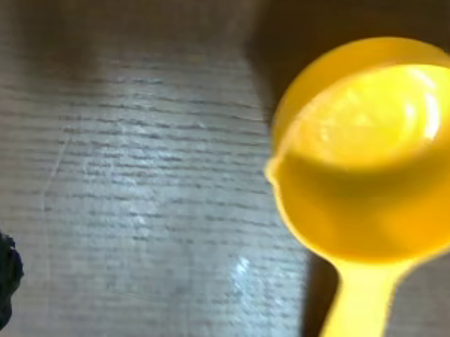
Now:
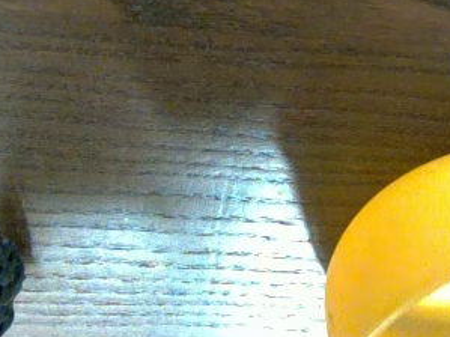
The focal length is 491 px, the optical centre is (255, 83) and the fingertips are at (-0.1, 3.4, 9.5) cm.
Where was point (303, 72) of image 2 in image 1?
[256, 1]
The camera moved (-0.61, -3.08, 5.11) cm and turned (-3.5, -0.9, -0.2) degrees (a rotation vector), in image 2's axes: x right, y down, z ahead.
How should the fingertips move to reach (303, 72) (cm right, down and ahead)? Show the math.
Match in image 1: (256, 1)
Lens distortion: small
With the camera's turn undone = (256, 1) rotated by (3.5, 0.9, 0.2) degrees = (264, -30)
Disparity in y = -30 - 72 = -102 px
Pixels from centre = -30 - 83 = -113 px
Depth = (focal length * move down - pixels from centre * move ahead) / disparity = (491 * (-3.08) - (-113) * 5.11) / (-102) = (-1512.28 - (-577.43)) / (-102) = -934.85 / (-102) = 9.2 cm
Right of the camera = (x - centre x) * depth / focal length = (303 - 255) * 9.2 / 491 = 0.9 cm
Down from the camera = (y - centre y) * depth / focal length = (72 - 83) * 9.2 / 491 = -0.2 cm
Offset = (right, down, depth) - fingertips = (0.9, -0.2, 9.2) - (-0.1, 3.4, 9.5) = (1.0, -3.6, -0.3) cm
Between the fingers? no
